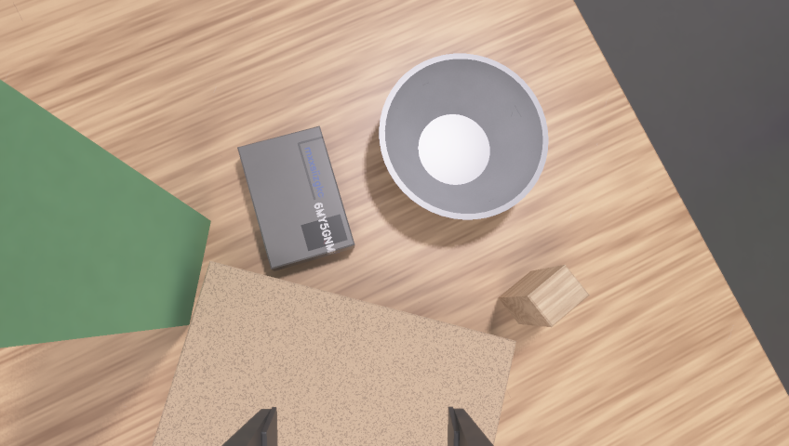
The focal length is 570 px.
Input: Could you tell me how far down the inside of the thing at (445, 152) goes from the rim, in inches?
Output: About 1.1 in.
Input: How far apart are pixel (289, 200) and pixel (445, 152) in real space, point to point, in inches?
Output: About 3.7 in.
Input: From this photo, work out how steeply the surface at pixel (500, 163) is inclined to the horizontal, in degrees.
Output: About 48°.
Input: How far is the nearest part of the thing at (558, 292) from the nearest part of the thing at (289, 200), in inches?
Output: About 3.5 in.
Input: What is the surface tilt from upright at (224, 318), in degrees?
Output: About 90°.
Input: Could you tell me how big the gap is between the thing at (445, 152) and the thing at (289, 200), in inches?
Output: About 1.2 in.
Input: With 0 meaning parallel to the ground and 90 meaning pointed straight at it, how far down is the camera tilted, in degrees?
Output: About 80°.
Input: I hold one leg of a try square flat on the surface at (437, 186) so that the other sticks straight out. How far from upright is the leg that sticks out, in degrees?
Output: About 48°.
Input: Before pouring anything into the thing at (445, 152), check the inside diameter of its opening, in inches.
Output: About 3.4 in.
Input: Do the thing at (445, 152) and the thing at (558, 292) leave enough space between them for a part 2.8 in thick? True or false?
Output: False.
